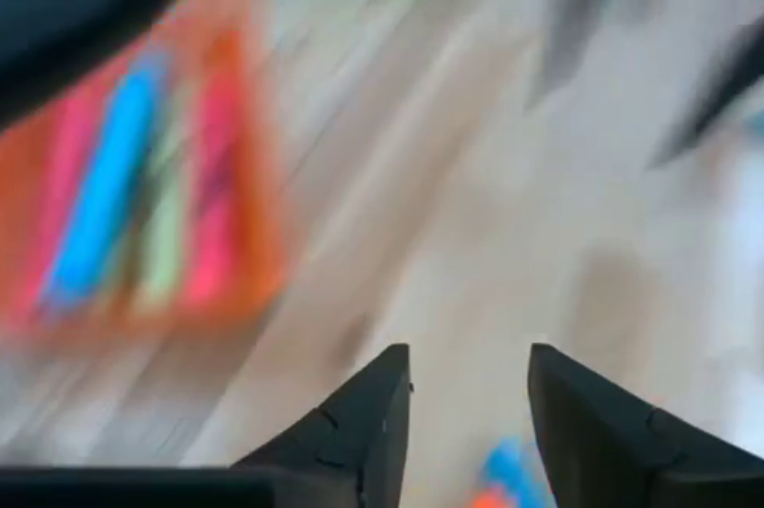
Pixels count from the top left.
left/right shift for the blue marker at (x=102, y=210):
Left: 14 centimetres.
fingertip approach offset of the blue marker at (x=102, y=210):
9 centimetres.
